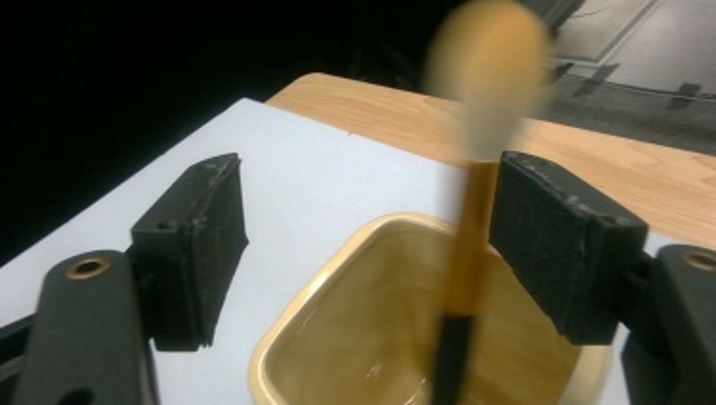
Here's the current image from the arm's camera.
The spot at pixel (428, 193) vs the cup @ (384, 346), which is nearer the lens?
cup @ (384, 346)
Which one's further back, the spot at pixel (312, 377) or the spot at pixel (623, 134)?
spot at pixel (623, 134)
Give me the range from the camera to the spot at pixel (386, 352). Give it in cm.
19
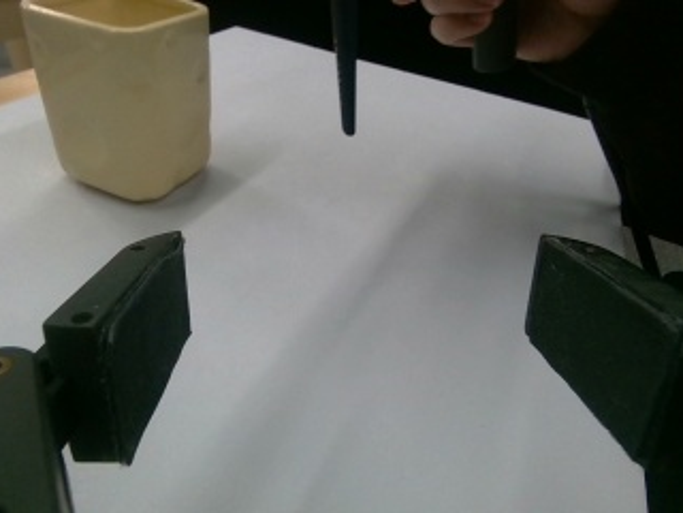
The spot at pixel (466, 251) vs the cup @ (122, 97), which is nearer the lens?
cup @ (122, 97)
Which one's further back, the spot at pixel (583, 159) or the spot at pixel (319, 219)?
spot at pixel (583, 159)
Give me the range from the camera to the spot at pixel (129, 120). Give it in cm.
26
